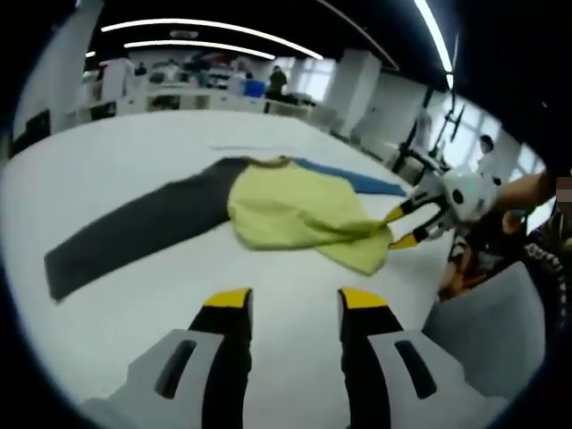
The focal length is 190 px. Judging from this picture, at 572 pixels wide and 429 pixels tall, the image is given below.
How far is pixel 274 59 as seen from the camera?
511.7cm

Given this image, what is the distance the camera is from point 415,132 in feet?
2.718

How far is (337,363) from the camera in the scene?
0.452 feet

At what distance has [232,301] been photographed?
0.088 m

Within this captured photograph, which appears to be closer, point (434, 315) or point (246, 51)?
point (434, 315)

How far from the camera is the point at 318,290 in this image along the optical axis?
0.680ft

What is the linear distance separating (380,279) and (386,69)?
557.9 centimetres

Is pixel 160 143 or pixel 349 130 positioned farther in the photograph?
pixel 349 130

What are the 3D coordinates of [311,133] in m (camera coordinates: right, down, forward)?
(0.092, -0.399, 0.928)

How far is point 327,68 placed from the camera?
4.141 metres

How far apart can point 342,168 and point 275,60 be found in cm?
691.0

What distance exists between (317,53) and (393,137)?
10.750 ft

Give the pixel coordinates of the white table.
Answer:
(107, 152)

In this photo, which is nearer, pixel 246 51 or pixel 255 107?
pixel 255 107

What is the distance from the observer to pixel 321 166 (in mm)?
528

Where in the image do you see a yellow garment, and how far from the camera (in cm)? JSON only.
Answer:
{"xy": [295, 210], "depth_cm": 29.2}

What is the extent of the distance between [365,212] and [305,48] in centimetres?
591.7

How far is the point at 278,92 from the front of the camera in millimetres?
2575

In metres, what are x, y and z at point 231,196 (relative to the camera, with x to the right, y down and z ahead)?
(-0.102, -0.024, 0.300)
